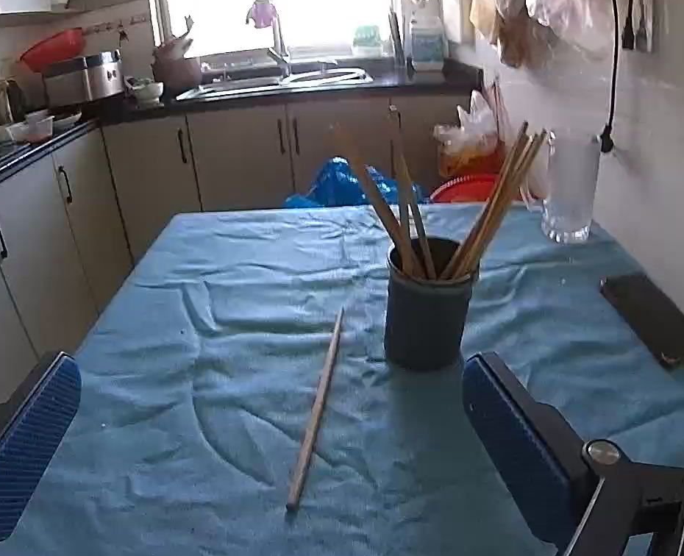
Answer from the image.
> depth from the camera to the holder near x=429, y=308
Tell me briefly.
Somewhere near 374mm.
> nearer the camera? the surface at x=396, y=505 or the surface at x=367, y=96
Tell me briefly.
Looks like the surface at x=396, y=505.
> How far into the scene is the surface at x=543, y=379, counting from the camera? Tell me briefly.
Around 391mm.
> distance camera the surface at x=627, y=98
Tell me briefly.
Maybe 665mm.
